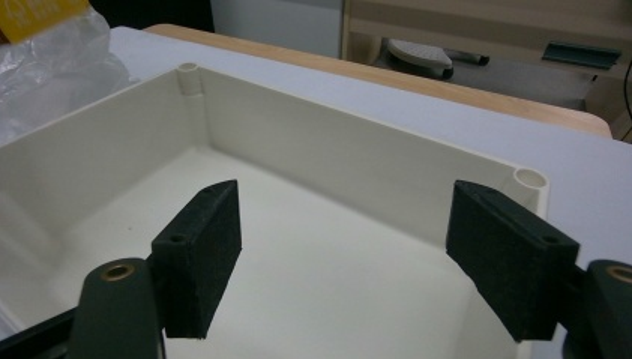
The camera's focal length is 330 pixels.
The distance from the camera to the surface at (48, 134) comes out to 0.22 metres.
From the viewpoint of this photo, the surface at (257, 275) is 0.22 metres away.
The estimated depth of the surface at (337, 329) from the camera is 0.20 metres.
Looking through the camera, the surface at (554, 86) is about 1.75 metres away.
